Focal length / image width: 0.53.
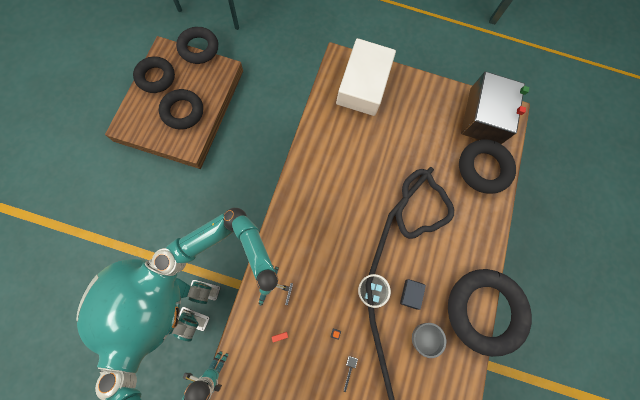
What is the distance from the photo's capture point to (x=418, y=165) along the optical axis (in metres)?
1.79

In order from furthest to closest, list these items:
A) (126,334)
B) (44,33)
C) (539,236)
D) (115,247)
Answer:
(44,33) → (539,236) → (115,247) → (126,334)

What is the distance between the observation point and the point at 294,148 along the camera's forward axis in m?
1.77

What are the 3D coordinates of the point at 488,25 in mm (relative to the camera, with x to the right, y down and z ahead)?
(1508, -1562, 3106)

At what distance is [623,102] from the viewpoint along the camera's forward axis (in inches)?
117.37

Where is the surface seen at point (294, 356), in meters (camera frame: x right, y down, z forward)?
(-0.112, 0.686, 1.522)

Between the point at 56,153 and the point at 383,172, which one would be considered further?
the point at 56,153

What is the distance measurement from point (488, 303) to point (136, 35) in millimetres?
3199

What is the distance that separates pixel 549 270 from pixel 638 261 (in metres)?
0.72

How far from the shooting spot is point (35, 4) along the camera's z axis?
2881 millimetres

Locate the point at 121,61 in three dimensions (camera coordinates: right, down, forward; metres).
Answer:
(-1.597, -1.114, 2.793)

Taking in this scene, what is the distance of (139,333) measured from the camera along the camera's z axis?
1.27 m

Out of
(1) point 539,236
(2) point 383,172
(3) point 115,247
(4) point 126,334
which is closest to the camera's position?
(4) point 126,334

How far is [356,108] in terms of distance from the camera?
1.82 meters

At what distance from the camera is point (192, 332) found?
1902 mm

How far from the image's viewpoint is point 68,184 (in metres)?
2.51

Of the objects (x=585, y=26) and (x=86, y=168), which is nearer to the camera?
(x=86, y=168)

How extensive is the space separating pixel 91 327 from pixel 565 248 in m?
3.00

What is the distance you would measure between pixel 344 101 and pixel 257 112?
115.1 cm

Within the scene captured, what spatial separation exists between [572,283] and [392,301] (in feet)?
5.87

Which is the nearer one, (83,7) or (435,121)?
(435,121)

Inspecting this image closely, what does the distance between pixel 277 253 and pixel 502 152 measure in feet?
4.06

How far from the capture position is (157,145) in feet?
8.21
